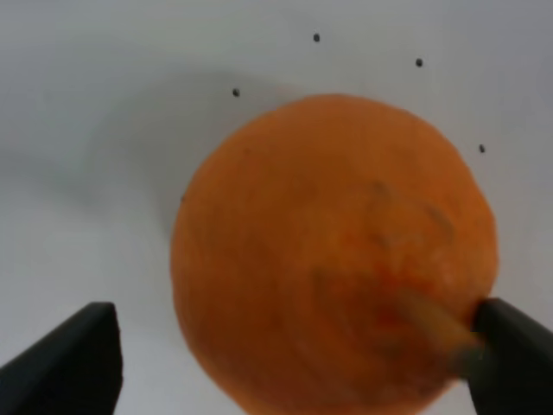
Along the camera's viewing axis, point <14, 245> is 169 mm out.
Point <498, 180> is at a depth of 166 mm.
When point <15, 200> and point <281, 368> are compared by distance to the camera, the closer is point <281, 368>.
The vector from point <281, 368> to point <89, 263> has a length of 90 mm.
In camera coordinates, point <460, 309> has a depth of 103 mm.
